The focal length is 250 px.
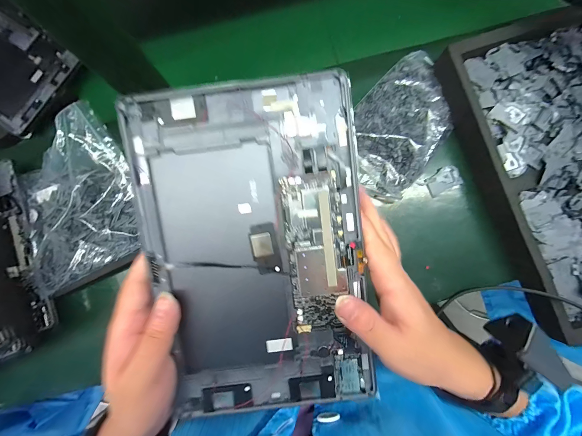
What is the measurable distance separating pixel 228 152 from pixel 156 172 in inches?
2.25

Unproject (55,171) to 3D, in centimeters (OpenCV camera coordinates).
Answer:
(-34.2, -6.8, 36.2)

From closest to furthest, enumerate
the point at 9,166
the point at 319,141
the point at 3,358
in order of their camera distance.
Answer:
the point at 319,141
the point at 3,358
the point at 9,166

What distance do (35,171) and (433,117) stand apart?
596 millimetres

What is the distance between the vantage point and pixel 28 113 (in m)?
0.39

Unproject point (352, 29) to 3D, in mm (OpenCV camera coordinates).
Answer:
(103, -313, 416)

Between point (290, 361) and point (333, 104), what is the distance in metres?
0.20

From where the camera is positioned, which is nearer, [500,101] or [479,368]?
[479,368]

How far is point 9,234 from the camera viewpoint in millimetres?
354

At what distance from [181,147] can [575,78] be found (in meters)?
0.54

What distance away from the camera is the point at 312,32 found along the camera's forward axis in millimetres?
413

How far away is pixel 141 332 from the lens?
183mm

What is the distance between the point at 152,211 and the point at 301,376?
0.586ft

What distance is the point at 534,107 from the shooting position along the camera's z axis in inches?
13.91

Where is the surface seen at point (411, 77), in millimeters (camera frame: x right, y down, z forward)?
(185, -216, 385)

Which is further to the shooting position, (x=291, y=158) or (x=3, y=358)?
(x=3, y=358)

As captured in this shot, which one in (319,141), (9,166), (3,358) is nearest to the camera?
(319,141)

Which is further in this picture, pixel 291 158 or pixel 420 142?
pixel 420 142

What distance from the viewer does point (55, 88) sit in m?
0.39

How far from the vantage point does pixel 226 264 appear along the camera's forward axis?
0.663 feet

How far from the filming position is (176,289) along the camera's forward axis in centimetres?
20.0

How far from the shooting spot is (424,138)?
368 mm

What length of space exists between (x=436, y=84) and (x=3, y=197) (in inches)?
26.13
